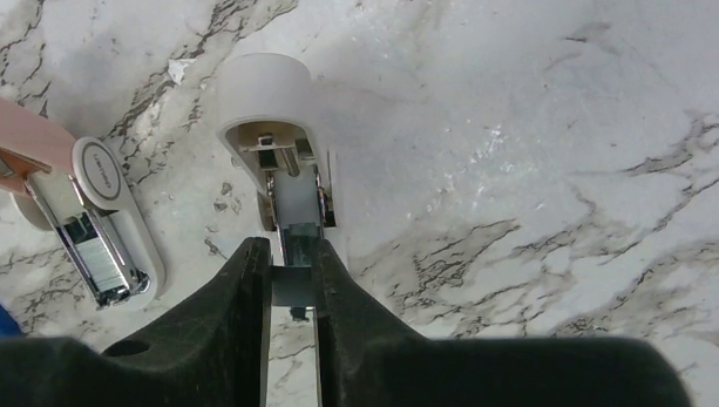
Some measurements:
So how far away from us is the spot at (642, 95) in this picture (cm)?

around 17.6 cm

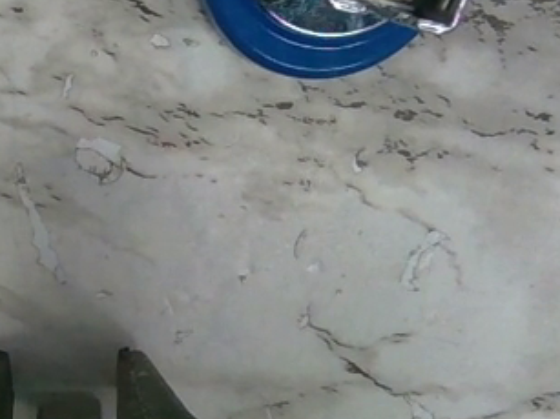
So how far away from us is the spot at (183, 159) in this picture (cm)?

around 13.2 cm

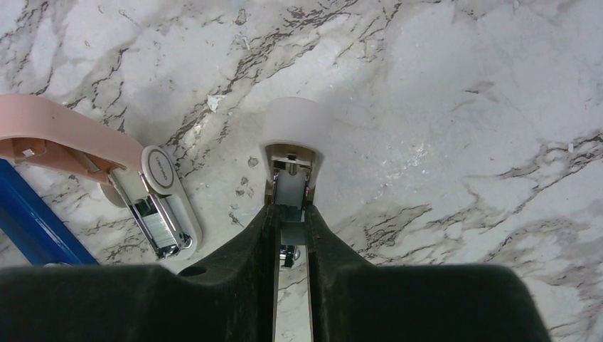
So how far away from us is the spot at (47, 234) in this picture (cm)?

around 17.4 cm

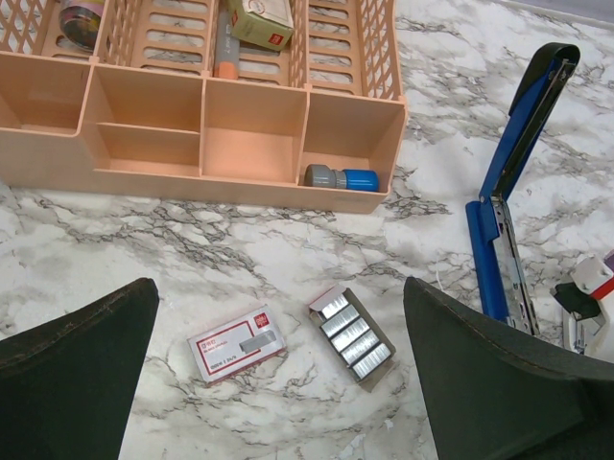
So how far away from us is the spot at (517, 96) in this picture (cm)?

around 36.7 cm

